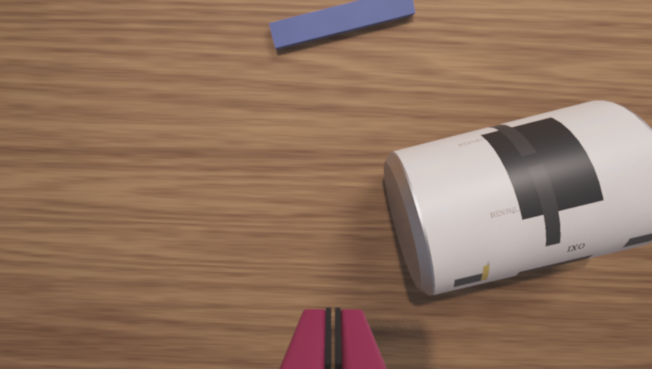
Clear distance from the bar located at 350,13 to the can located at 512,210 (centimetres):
7
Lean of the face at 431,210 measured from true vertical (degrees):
69
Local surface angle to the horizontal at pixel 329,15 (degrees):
0
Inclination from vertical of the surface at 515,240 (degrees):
80
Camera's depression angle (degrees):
79
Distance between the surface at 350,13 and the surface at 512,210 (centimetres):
13
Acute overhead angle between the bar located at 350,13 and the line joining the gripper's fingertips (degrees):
13
